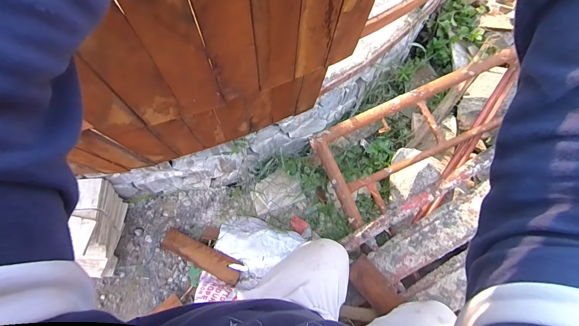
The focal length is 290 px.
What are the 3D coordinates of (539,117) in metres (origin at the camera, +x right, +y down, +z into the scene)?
(0.183, -0.033, 0.209)

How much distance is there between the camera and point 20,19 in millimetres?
117

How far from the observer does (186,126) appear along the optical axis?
73.2cm

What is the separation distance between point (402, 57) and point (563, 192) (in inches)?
46.68

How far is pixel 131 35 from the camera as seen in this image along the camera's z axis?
14.71 inches

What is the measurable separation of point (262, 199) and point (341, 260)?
46.2cm

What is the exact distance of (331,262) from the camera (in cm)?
70.7

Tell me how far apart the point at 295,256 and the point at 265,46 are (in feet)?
1.56

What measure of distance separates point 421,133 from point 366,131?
0.22m

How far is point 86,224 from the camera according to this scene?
2.958 ft

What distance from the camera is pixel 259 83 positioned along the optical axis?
585 mm

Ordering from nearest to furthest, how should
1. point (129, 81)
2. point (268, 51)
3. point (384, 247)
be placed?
point (129, 81) → point (268, 51) → point (384, 247)

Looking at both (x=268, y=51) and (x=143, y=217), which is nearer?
(x=268, y=51)

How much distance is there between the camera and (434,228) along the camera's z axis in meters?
0.78

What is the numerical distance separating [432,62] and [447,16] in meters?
0.20

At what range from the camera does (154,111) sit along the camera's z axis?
0.54m

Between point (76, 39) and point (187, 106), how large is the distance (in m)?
0.43

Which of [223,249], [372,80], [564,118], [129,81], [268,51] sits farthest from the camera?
[372,80]

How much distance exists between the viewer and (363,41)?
1.00 meters

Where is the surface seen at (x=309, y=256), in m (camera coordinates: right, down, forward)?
(0.048, 0.225, 0.687)

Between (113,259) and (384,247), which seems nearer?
(384,247)

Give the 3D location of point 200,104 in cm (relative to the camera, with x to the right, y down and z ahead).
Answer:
(-17.7, -11.6, 56.6)

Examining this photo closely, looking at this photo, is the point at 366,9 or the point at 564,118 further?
the point at 366,9
